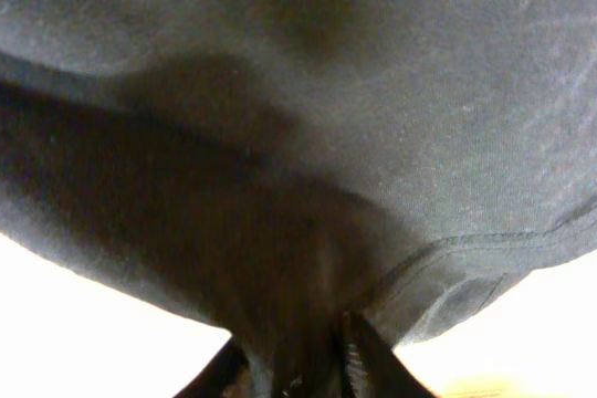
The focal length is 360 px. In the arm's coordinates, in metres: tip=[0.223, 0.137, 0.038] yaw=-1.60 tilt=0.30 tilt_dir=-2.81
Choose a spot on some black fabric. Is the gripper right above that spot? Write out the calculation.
Black fabric: at (289, 164)
Going straight down, the gripper lands at: (291, 219)
Error right in the picture ≈ 0.000 m
Error up in the picture ≈ 0.020 m
Picture right, in the arm's axes = (cos(yaw), sin(yaw)) = (cos(-1.60), sin(-1.60)) = (-0.029, -1.000)
Picture up, in the arm's axes = (-sin(yaw), cos(yaw)) = (1.000, -0.029)
Move = error right * picture right + error up * picture up = 0.000 * (-0.029, -1.000) + 0.020 * (1.000, -0.029) = (0.020, -0.001) m
Goal = tip + move = (0.223, 0.137) + (0.020, -0.001) = (0.243, 0.136) m
Length of the move = sqrt(0.020^2 + (-0.001)^2) = 0.02002 m
Lined up (within 0.02 m)? 0.02002 >= 0.02, so no
